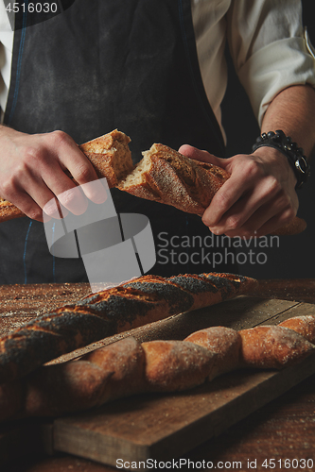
**how wide would u say the loaf of bread at pixel [174, 179] is
(in cm) No need to be exact. Reply in plain English.**
Around 6 cm, I'd say.

**What is the maximum extent of the black bead bracelet? (in cm) No need to be exact. Reply in plain English.**
Maybe 8 cm.

